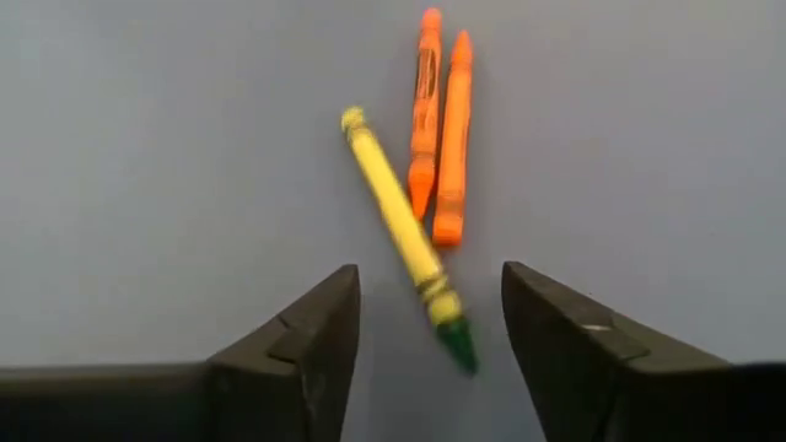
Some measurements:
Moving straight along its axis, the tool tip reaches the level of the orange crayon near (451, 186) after 24 millimeters.
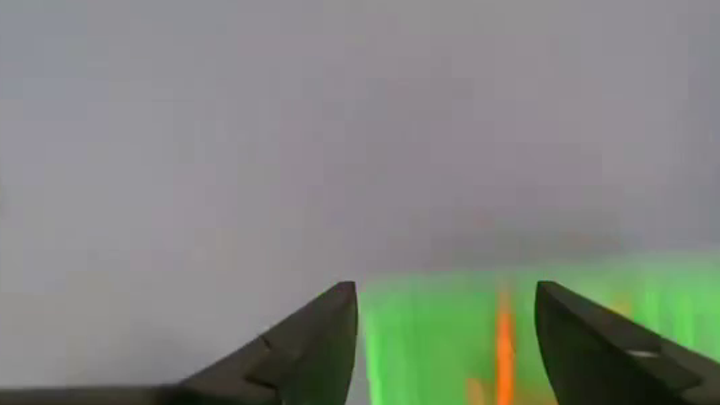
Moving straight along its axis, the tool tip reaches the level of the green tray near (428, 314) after 109 millimeters.
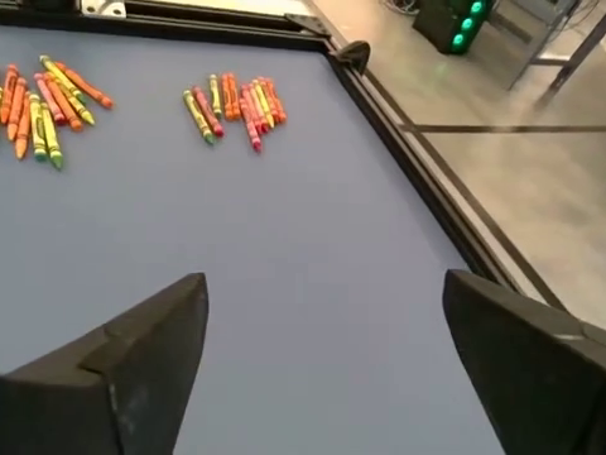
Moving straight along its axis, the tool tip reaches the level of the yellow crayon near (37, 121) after 279 millimeters.
